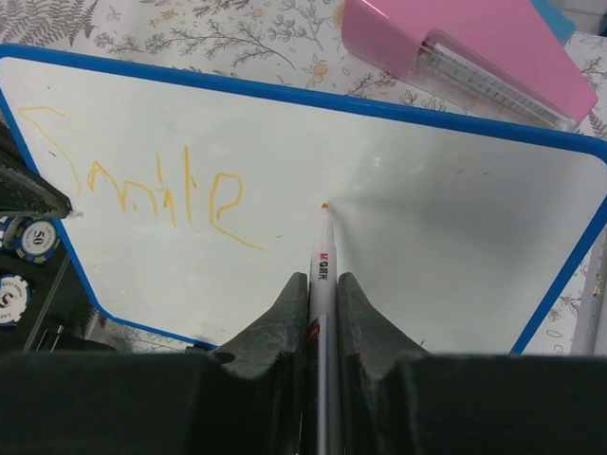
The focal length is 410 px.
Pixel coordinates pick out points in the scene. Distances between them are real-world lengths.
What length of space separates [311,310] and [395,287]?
118mm

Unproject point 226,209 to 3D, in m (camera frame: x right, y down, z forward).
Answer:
(-0.041, -0.010, 0.221)

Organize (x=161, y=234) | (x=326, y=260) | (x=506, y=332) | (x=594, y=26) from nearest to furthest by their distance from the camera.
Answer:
(x=326, y=260) < (x=506, y=332) < (x=161, y=234) < (x=594, y=26)

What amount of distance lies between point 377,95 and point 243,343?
33.1 centimetres

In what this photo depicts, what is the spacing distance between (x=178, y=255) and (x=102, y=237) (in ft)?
0.176

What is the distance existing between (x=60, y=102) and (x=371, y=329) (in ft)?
0.650

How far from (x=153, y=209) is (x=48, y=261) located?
14.8cm

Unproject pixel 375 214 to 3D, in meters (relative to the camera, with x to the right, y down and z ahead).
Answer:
(0.035, -0.006, 0.200)

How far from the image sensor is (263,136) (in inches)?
7.41

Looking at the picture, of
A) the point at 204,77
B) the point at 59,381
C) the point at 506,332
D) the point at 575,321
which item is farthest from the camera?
the point at 575,321

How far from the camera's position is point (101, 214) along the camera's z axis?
255mm

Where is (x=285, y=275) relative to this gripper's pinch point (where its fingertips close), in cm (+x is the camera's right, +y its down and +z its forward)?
(-1.8, 0.8, 9.5)

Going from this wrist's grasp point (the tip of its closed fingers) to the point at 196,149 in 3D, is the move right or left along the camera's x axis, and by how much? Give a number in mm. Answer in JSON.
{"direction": "left", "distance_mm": 59}

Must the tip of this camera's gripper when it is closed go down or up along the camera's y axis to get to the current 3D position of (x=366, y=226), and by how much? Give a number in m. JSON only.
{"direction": "up", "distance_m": 0.021}

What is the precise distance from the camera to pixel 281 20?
40.7 cm

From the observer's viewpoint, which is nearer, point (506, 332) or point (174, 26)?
point (506, 332)

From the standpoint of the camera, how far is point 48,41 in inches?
17.57

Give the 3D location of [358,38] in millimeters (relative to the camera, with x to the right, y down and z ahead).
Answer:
(46, -156, 336)

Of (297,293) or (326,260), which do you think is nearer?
(297,293)

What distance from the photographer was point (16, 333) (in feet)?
1.034

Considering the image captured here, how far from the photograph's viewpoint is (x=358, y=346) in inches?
3.22

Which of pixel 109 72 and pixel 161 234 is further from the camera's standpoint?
pixel 161 234

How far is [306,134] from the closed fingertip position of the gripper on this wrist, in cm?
7.1

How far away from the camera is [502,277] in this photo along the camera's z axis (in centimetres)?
20.5

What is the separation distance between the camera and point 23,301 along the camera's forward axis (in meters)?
0.323

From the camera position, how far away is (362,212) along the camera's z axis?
20.1cm

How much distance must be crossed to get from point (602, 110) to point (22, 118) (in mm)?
420
